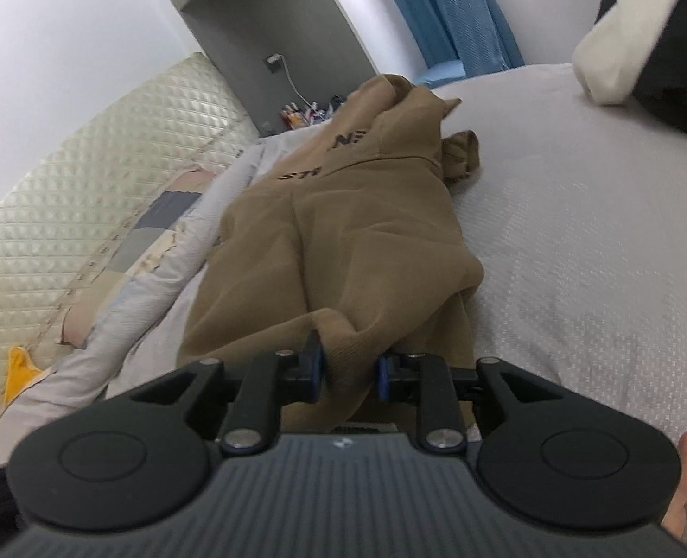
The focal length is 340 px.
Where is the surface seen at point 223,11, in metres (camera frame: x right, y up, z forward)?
(-0.543, 1.185, 1.126)

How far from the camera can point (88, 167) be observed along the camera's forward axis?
0.796m

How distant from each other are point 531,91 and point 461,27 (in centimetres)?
88.5

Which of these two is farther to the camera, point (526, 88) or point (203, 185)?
point (203, 185)

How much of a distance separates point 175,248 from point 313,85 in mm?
1177

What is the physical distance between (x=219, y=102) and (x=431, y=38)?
4.607ft

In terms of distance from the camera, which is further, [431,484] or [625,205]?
[625,205]

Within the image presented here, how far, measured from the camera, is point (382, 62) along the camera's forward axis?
134.4cm

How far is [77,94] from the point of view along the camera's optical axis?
0.789 meters

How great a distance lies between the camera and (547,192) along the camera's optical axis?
1.189 ft

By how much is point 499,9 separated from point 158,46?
1.794 m

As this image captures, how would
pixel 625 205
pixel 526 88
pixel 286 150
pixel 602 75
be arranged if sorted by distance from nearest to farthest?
pixel 625 205 < pixel 602 75 < pixel 526 88 < pixel 286 150

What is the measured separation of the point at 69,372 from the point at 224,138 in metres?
0.988

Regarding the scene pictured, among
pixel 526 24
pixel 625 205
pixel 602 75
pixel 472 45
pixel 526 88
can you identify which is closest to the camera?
pixel 625 205

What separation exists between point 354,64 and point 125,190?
42.90 inches

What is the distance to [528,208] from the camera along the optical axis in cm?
36.2

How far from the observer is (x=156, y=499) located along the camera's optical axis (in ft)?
0.137

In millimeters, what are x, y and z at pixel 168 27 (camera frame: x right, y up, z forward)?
(-750, 1054, 1029)

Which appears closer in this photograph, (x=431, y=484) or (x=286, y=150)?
(x=431, y=484)

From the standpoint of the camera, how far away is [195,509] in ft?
0.139

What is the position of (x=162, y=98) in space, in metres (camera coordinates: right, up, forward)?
(-0.644, 0.629, 0.975)

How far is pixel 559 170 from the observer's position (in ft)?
1.227

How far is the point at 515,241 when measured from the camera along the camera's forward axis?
34.2cm
